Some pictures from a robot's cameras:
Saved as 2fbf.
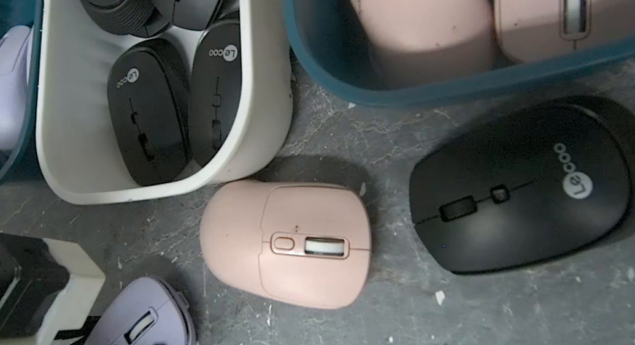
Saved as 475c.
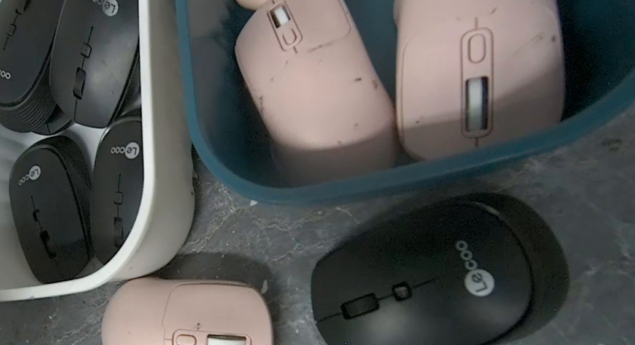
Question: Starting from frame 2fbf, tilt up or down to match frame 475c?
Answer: Up.

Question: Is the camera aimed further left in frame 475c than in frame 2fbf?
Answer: No.

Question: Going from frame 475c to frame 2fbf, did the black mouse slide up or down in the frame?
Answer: Up.

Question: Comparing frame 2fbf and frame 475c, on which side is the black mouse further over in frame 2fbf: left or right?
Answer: Right.

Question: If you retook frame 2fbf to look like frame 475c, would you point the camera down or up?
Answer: Up.

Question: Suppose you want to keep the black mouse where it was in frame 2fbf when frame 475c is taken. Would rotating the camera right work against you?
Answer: Yes.

